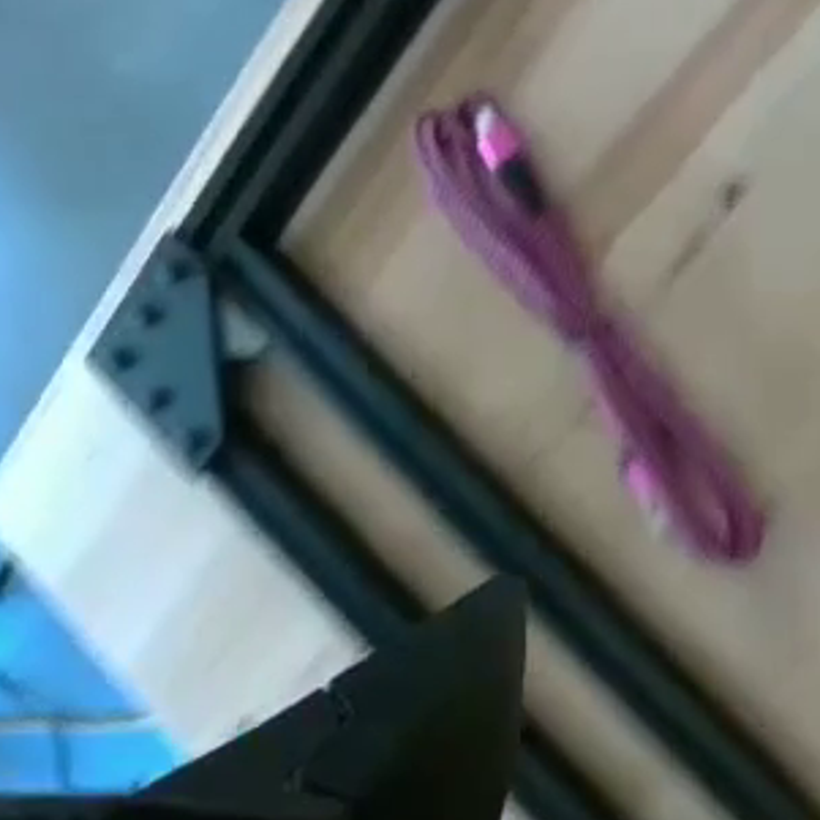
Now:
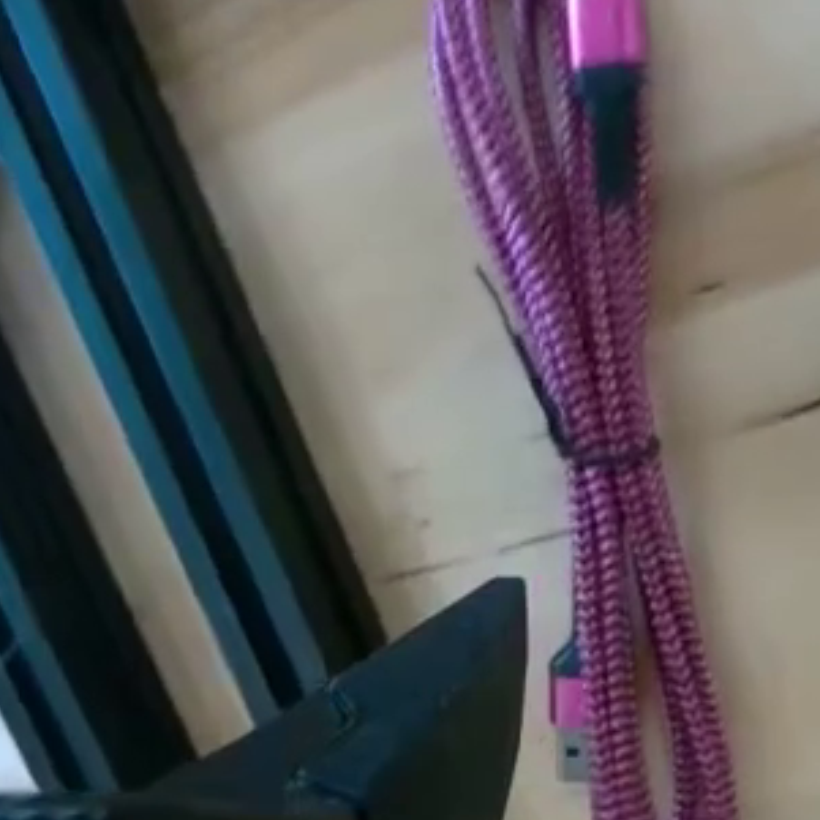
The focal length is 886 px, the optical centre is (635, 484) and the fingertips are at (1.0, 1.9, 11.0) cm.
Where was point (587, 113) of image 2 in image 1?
[509, 185]
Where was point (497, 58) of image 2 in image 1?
[464, 186]
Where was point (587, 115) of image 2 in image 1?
[510, 187]
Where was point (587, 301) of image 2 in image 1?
[548, 270]
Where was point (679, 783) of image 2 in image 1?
[719, 498]
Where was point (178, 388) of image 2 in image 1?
[389, 419]
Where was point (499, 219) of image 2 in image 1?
[493, 255]
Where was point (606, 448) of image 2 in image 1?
[591, 332]
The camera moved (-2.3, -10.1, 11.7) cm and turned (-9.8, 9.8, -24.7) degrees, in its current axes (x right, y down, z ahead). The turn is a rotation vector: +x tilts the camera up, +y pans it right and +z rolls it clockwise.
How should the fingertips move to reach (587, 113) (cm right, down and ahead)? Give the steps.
In image 1: (509, 185)
Lens distortion: small
With the camera's turn undone = (509, 185) rotated by (9.8, -9.8, 24.7) degrees = (526, -67)
Shift in y = -67 - 113 = -180 px
Pixels from centre = -67 - 484 = -551 px
Depth = (focal length * move down - pixels from centre * move ahead) / shift = (886 * (-10.1) - (-551) * 11.7) / (-180) = (-8948.6 - (-6446.7)) / (-180) = -2501.9 / (-180) = 13.9 cm
Right of the camera = (x - centre x) * depth / focal length = (587 - 635) * 13.9 / 886 = -0.8 cm
Down from the camera = (y - centre y) * depth / focal length = (113 - 484) * 13.9 / 886 = -5.8 cm
Offset = (right, down, depth) - fingertips = (-0.8, -5.8, 13.9) - (1.0, 1.9, 11.0) = (-1.8, -7.7, 2.9) cm
Between the fingers? no
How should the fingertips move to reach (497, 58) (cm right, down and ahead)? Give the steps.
In image 1: (464, 186)
Lens distortion: small
With the camera's turn undone = (464, 186) rotated by (9.8, -9.8, 24.7) degrees = (479, -92)
Shift in y = -92 - 58 = -150 px
Pixels from centre = -92 - 484 = -576 px
Depth = (focal length * move down - pixels from centre * move ahead) / shift = (886 * (-10.1) - (-576) * 11.7) / (-150) = (-8948.6 - (-6739.2)) / (-150) = -2209.4 / (-150) = 14.7 cm
Right of the camera = (x - centre x) * depth / focal length = (497 - 635) * 14.7 / 886 = -2.3 cm
Down from the camera = (y - centre y) * depth / focal length = (58 - 484) * 14.7 / 886 = -7.1 cm
Offset = (right, down, depth) - fingertips = (-2.3, -7.1, 14.7) - (1.0, 1.9, 11.0) = (-3.3, -9.0, 3.7) cm
Between the fingers? no
